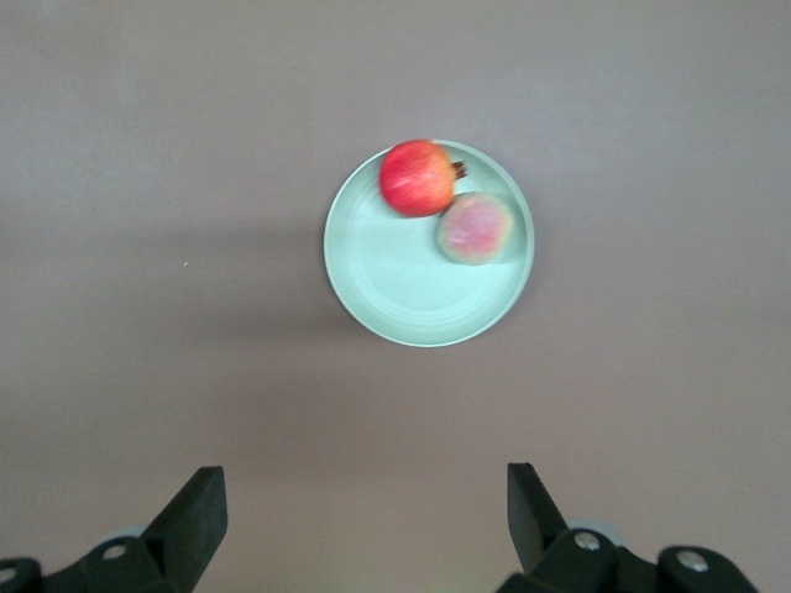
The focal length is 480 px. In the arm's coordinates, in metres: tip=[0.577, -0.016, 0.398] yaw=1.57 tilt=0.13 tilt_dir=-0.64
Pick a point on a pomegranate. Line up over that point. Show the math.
Pomegranate: pixel (417, 178)
Where the gripper would land: (412, 276)
Offset right in the image ≈ 0.007 m
Offset up in the image ≈ 0.106 m
Image right, in the arm's axes = (cos(yaw), sin(yaw)) = (cos(1.57), sin(1.57)) = (0.001, 1.000)
Image up, in the arm's axes = (-sin(yaw), cos(yaw)) = (-1.000, 0.001)
Move = offset right × image right + offset up × image up = 0.007 × (0.001, 1.000) + 0.106 × (-1.000, 0.001) = (-0.106, 0.007) m
Goal = tip + move = (0.577, -0.016) + (-0.106, 0.007) = (0.471, -0.009) m
Length of the move = √((-0.106)² + 0.007²) = 0.106 m
Already lined up (within 0.02 m)? 0.106 ≥ 0.02, so no
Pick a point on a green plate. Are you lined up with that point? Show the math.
Green plate: pixel (408, 297)
Where the gripper would land: (412, 276)
Offset right in the image ≈ -0.005 m
Offset up in the image ≈ -0.024 m
Image right, in the arm's axes = (cos(yaw), sin(yaw)) = (cos(1.57), sin(1.57)) = (0.001, 1.000)
Image up, in the arm's axes = (-sin(yaw), cos(yaw)) = (-1.000, 0.001)
Move = offset right × image right + offset up × image up = -0.005 × (0.001, 1.000) + (-0.024) × (-1.000, 0.001) = (0.024, -0.005) m
Goal = tip + move = (0.577, -0.016) + (0.024, -0.005) = (0.601, -0.021) m
Length of the move = √(0.024² + (-0.005)²) = 0.025 m
Lined up (within 0.02 m)? 0.025 ≥ 0.02, so no
